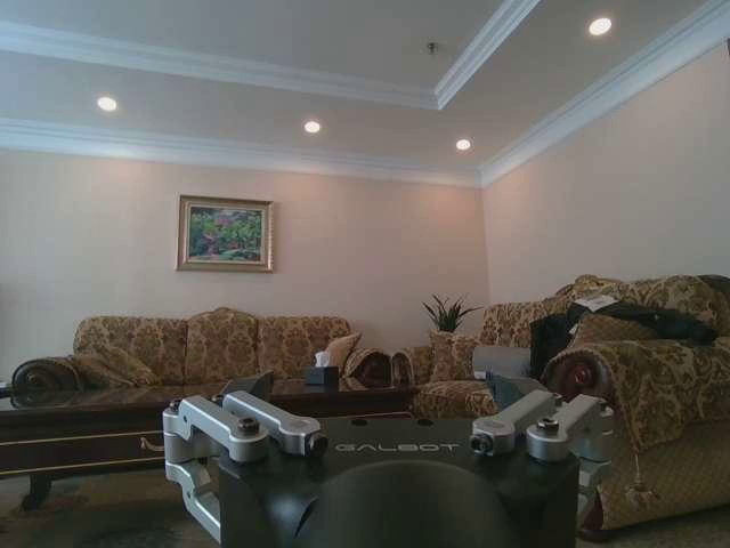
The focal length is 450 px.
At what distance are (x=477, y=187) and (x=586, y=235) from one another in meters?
1.543

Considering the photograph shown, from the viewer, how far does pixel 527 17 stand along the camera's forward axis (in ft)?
8.262

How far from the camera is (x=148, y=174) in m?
3.693

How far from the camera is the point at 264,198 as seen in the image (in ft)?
12.969

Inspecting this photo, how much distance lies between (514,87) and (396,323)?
2169 mm

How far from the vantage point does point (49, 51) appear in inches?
105.24

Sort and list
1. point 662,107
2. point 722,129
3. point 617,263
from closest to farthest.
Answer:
1. point 722,129
2. point 662,107
3. point 617,263

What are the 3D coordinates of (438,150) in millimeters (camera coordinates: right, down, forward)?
(749, -1200, 4203)

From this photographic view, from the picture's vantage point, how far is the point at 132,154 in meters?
3.675

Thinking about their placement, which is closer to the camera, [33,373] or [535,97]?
[33,373]

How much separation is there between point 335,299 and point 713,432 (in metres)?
2.869

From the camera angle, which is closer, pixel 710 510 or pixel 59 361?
pixel 710 510

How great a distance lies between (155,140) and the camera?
371.7cm

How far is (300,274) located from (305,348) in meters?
0.739

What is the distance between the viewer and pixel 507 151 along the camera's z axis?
422.0 cm

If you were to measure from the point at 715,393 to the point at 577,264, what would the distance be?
1.996m

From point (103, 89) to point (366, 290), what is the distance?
254.6cm

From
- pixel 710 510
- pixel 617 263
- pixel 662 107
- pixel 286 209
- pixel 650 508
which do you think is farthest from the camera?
pixel 286 209

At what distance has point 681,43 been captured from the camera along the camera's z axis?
2648 mm

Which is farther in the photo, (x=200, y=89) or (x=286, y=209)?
(x=286, y=209)

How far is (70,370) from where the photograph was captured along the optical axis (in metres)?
2.563

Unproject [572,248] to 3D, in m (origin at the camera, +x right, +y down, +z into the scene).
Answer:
(1.656, -0.225, 3.451)

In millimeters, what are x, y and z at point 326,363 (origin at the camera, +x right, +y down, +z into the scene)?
(-155, 413, 2134)
